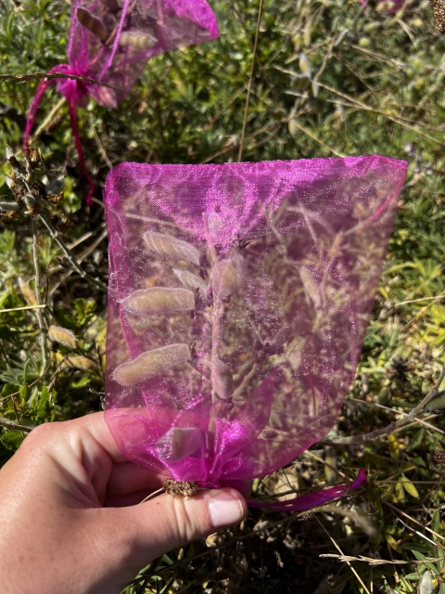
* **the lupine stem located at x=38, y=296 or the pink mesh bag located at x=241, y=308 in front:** pink mesh bag
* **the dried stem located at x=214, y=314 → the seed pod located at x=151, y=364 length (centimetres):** 3
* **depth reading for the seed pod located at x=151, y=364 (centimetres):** 27
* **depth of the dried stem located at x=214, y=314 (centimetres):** 27
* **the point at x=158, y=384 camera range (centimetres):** 27
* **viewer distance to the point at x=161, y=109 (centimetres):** 46
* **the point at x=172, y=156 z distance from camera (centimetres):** 45
